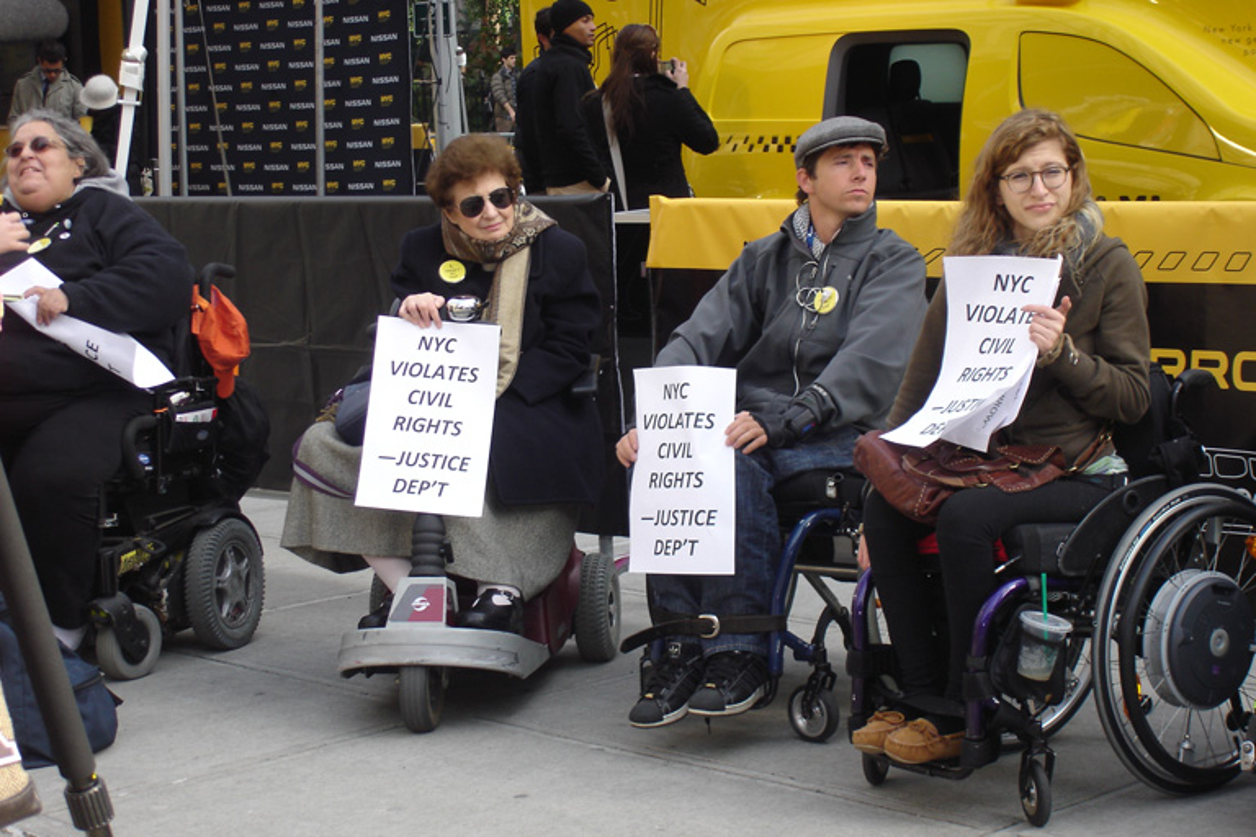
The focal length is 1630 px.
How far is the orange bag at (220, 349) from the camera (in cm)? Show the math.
Opposite edges: (192, 289), (234, 388)
Real size ≈ 34.3 cm
Size in the image = √((234 - 192)² + (388 - 289)²) = 108 px
Depth = focal length × real size / size in the image = 1630 × 34.3 / 108 = 517.7 cm
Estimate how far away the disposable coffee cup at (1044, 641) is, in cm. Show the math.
Opposite edges: (1042, 611), (1042, 682)
Real size ≈ 14.7 cm
Size in the image = 682 - 611 = 71 px
Depth = focal length × real size / size in the image = 1630 × 14.7 / 71 = 337.5 cm
